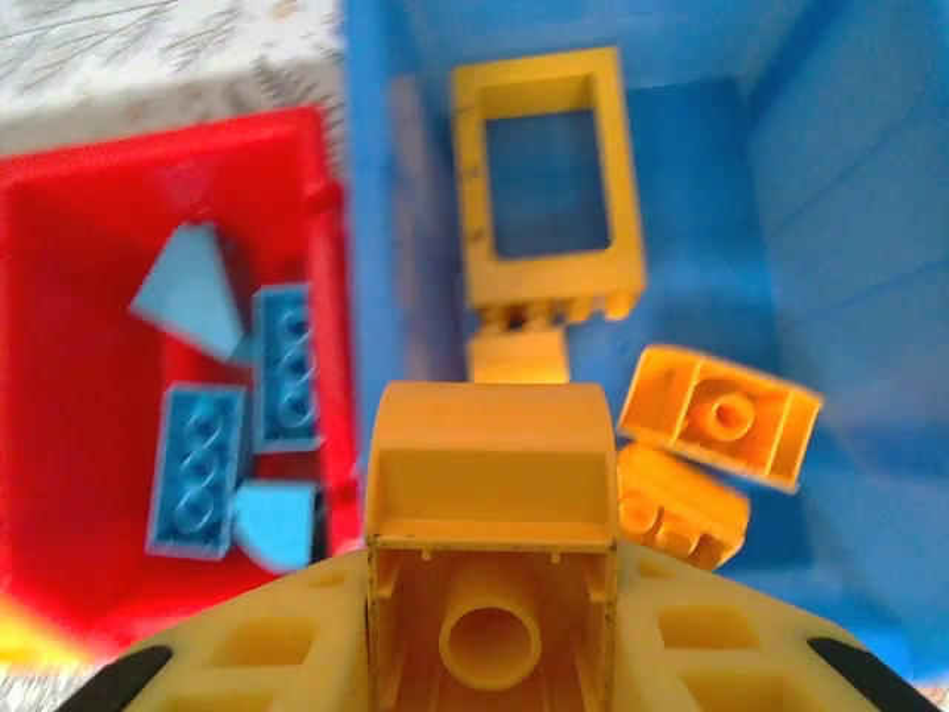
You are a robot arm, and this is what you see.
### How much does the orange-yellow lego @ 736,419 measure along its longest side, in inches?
It's about 2 inches long.

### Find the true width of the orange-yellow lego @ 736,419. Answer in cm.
Maybe 3 centimeters.

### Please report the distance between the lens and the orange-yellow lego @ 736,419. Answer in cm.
I'd estimate 19 centimeters.

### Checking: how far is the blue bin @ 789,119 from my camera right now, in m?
0.20 meters from the camera.

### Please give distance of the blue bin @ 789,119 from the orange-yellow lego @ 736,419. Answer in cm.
About 11 centimeters apart.

